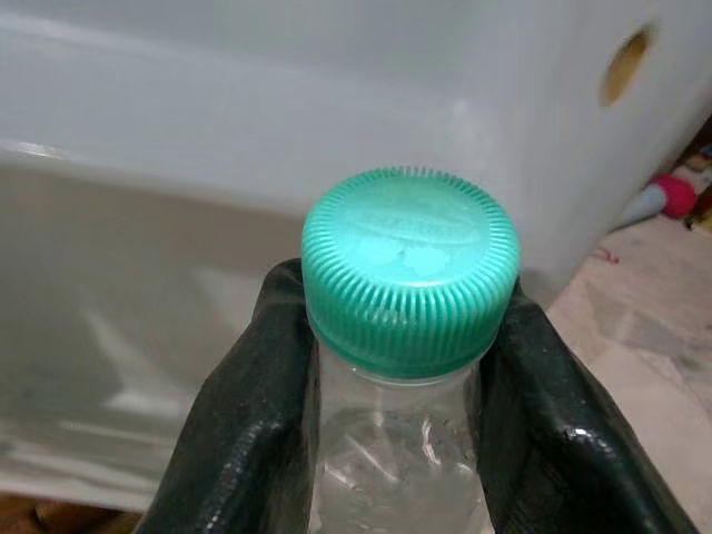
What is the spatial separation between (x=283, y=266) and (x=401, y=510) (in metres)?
0.058

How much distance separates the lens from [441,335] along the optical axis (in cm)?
6.1

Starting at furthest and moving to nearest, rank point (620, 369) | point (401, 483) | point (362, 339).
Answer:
1. point (620, 369)
2. point (401, 483)
3. point (362, 339)

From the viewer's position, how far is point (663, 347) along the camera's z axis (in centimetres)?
86.8

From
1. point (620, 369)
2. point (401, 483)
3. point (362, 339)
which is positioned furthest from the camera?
point (620, 369)

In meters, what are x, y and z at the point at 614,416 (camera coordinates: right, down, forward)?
(0.035, 0.021, 0.060)

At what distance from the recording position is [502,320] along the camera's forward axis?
0.075 metres

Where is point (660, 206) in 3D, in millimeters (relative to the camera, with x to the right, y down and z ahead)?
(737, -136, 1080)

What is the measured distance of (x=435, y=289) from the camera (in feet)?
0.199

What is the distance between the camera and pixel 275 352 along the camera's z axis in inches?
2.50

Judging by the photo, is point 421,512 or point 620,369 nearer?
point 421,512

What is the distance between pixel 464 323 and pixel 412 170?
1.22 inches

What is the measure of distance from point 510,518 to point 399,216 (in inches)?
1.96

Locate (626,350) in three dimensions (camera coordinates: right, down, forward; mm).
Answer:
(520, 169, 857)

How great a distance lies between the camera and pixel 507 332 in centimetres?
7.1

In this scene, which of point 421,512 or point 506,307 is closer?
point 506,307

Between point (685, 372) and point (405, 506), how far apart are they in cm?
98.4

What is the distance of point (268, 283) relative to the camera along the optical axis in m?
0.083

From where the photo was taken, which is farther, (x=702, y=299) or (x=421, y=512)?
(x=702, y=299)

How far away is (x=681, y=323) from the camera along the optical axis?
0.903 metres

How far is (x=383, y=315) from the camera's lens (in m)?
0.060
